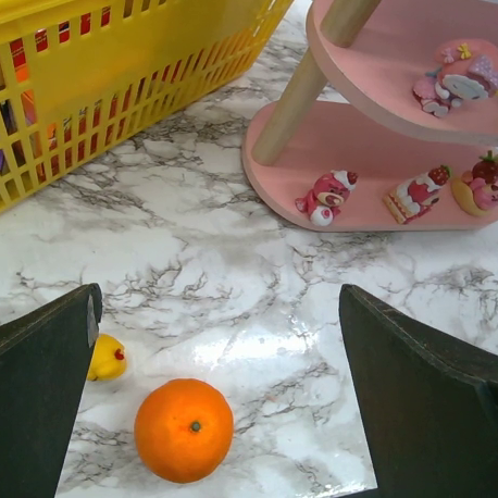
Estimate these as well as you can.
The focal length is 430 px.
Suppose someone rolled the red toy at (332, 190) directly at the orange ball. Would it head toward the right or left of the photo? -> left
Suppose the small yellow duck toy at (109, 364) gets packed so it sits right over the orange ball. In the photo, does the small yellow duck toy at (109, 364) move right or left? -> right
If I add a logo on one half, which half keeps it off the small yellow duck toy at (109, 364), left or right? -> right
Is the gripper's left side, from the camera's view, the side facing the red toy at (332, 190)? -> no
